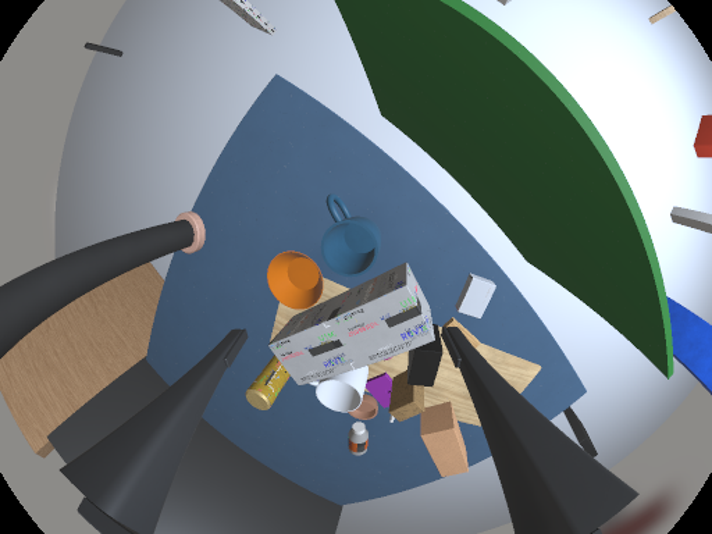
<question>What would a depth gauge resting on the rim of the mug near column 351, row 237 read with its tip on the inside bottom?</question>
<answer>~0.092m</answer>
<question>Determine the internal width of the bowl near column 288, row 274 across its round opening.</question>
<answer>~0.099m</answer>
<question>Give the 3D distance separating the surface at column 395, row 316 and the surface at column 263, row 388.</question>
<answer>~0.276m</answer>
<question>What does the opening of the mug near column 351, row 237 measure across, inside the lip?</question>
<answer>~0.066m</answer>
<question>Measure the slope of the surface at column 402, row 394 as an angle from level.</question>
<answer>~90°</answer>
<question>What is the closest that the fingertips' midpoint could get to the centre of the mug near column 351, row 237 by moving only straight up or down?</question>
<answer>~0.045m</answer>
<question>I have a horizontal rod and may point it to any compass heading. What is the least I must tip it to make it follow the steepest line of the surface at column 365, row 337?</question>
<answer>~0°</answer>
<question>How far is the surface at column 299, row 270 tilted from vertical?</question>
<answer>~90°</answer>
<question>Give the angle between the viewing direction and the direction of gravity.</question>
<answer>~20°</answer>
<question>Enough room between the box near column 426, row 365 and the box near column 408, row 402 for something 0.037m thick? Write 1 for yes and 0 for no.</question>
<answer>0</answer>
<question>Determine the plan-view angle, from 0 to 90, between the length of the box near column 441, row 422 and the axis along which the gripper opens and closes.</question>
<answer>~67°</answer>
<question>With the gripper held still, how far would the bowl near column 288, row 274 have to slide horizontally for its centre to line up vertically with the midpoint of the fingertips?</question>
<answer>~0.168m</answer>
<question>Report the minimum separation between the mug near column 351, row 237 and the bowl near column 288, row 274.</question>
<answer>~0.039m</answer>
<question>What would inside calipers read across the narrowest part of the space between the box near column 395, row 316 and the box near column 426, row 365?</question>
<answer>~0.015m</answer>
